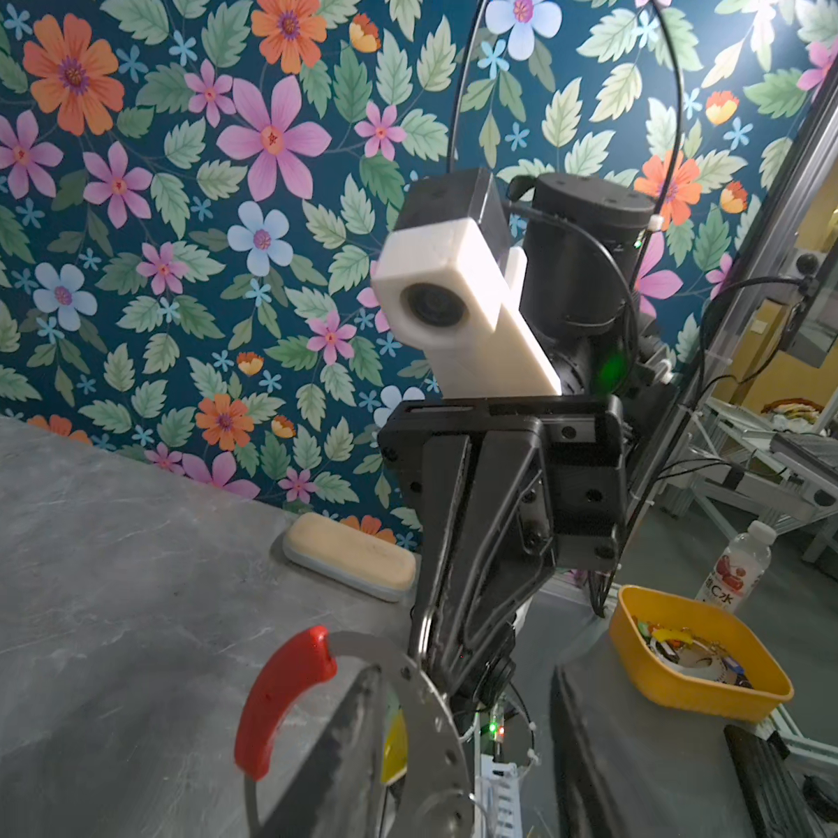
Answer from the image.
<question>Edge to edge, how wide is the yellow tray? A rough figure will do. Tell me briefly.</question>
<answer>roughly 10in</answer>
<question>Work out whether the yellow tray or the bottle is the more distant one. Tell me briefly.</question>
<answer>Probably the bottle.</answer>
